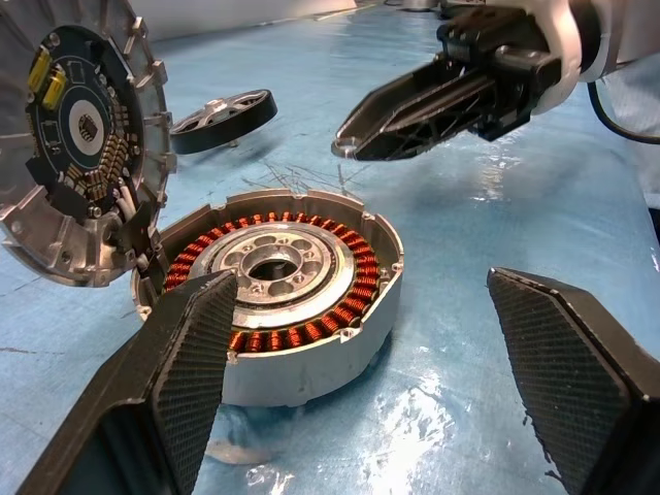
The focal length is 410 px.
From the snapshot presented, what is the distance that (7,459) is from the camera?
0.362 ft

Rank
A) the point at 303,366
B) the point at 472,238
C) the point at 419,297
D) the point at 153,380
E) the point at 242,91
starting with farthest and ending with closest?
the point at 242,91
the point at 472,238
the point at 419,297
the point at 303,366
the point at 153,380

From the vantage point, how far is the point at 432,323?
0.511 feet

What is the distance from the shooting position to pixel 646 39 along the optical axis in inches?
7.86

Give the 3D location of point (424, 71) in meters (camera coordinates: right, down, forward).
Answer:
(0.049, -0.093, 0.210)

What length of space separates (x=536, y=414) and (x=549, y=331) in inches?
0.76

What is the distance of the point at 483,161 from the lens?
27.5cm

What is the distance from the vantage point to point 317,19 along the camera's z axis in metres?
0.832

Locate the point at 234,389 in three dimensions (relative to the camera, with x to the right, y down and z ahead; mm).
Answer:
(-27, 40, 113)

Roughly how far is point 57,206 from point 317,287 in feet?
0.250

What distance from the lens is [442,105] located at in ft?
0.564

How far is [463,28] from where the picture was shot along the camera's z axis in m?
0.187

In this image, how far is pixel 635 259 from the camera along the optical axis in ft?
0.617

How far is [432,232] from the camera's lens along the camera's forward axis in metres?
0.205

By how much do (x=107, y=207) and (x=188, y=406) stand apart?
80 mm

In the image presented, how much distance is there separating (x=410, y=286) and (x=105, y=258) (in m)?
0.115

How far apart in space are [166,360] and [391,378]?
8.8 centimetres

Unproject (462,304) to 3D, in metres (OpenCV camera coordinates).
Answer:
(0.053, 0.023, 0.163)

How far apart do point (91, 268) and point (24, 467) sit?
0.190 feet

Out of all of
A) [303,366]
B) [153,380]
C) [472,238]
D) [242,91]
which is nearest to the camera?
[153,380]

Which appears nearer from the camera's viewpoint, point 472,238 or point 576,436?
point 576,436

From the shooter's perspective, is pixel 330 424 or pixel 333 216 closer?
pixel 330 424

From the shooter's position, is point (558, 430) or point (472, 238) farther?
point (472, 238)
